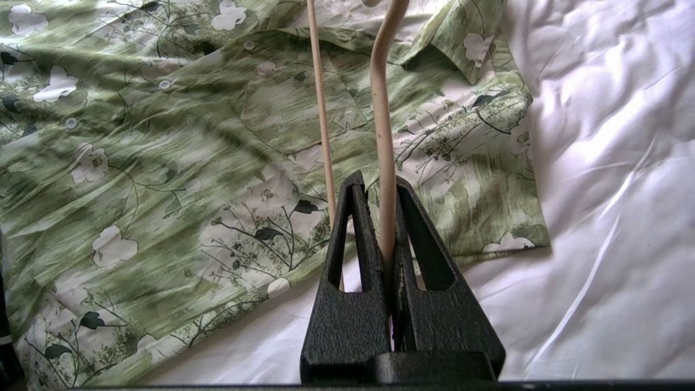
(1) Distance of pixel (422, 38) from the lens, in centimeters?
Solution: The camera is 37.0 centimeters from pixel (422, 38).
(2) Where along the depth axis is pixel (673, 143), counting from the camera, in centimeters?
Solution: About 34.6 centimeters.
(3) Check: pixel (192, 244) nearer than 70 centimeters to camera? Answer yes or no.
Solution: Yes
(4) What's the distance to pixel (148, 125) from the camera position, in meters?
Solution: Around 0.376 meters.
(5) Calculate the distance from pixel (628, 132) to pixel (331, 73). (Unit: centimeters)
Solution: About 31.2 centimeters apart.
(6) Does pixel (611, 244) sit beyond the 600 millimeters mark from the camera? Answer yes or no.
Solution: No
